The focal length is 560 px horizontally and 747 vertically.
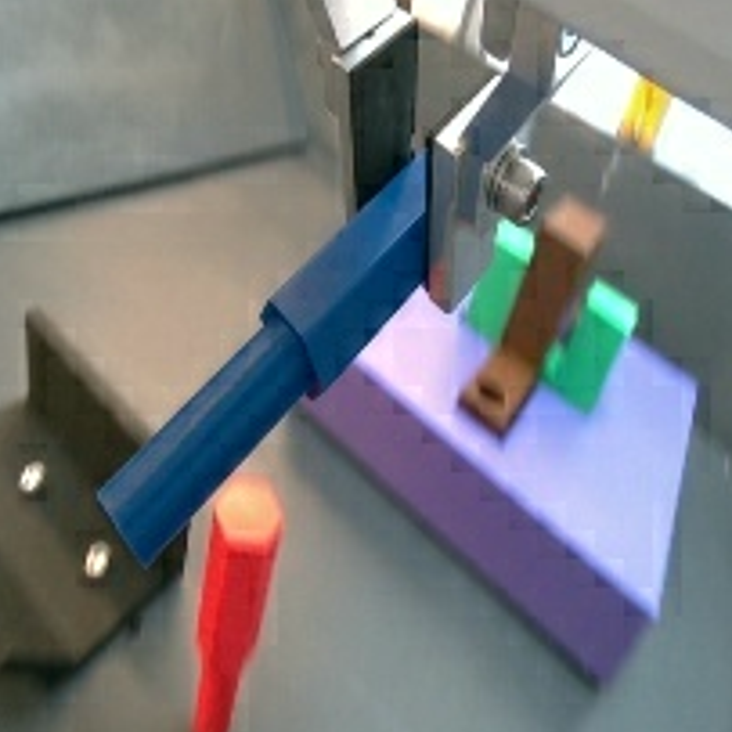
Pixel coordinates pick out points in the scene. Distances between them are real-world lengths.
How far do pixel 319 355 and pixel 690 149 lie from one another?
0.54 meters

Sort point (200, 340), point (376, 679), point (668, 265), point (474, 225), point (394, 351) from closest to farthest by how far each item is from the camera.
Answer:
point (474, 225) → point (376, 679) → point (394, 351) → point (200, 340) → point (668, 265)

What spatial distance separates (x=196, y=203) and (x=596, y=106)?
39.9 centimetres

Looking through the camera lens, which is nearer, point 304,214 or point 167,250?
point 167,250

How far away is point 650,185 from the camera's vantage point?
1.688ft

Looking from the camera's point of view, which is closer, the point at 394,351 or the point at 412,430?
the point at 412,430

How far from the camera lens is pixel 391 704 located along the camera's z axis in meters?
0.27

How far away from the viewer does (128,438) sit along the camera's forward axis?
10.41 inches

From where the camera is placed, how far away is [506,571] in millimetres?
316

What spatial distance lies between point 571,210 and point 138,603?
1.000ft

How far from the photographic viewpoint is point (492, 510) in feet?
1.02

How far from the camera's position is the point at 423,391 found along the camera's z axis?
0.34 m

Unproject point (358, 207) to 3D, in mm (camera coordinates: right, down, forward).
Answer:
(-2, -32, 153)

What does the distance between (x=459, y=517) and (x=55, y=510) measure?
0.21 metres

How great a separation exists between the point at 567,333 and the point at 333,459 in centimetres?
16.8

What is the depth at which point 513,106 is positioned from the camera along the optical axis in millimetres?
118

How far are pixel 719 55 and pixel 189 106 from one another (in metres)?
0.56

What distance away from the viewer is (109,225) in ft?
1.49

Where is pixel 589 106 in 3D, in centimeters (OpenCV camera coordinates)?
(22.5, -19.6, 55.4)

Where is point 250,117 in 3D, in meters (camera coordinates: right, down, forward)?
(-0.125, -0.203, 0.611)

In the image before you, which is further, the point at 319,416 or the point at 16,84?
the point at 16,84

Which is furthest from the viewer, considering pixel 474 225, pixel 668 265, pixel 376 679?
pixel 668 265

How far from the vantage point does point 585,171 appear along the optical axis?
53.8 cm
